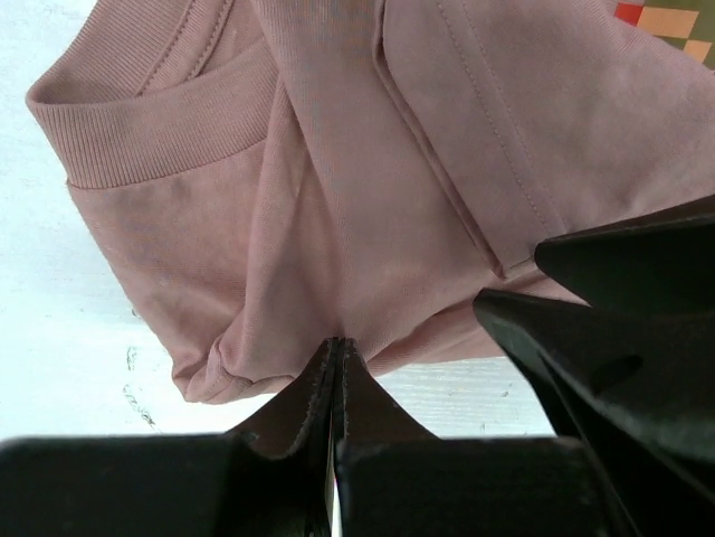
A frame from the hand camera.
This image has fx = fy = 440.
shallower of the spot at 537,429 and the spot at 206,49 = The spot at 206,49.
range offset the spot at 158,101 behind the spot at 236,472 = 8.4 cm.
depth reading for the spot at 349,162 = 12.5 cm.
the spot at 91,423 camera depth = 17.9 cm.
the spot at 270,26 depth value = 10.7 cm.
